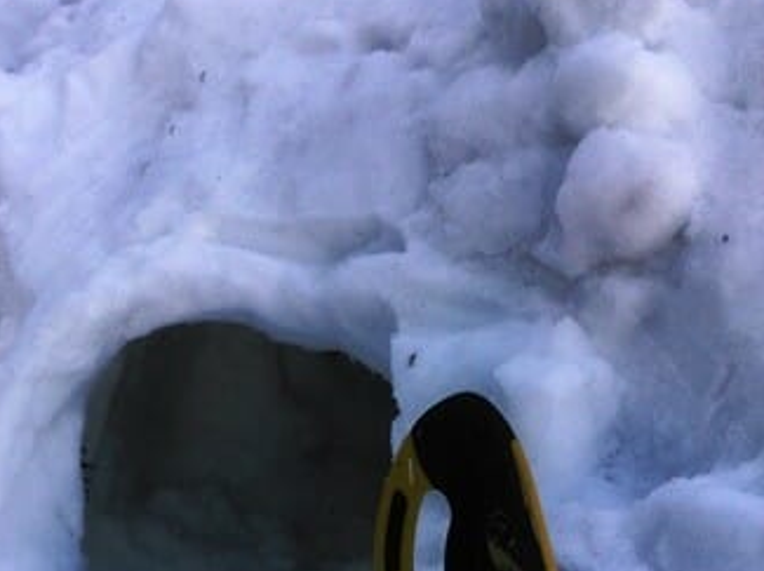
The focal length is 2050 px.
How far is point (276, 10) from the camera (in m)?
2.33
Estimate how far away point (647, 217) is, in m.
1.93
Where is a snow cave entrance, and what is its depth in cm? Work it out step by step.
Pixel: (233, 473)
Edge pixels: (85, 417), (372, 527)
Span in pixels = √((372 − 85)² + (527 − 417)²) = 307 px
Physical span ≈ 42.0 cm
Depth = focal length × physical span ÷ span in pixels = 2050 × 42.0 ÷ 307 = 280.5 cm
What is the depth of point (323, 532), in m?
2.82
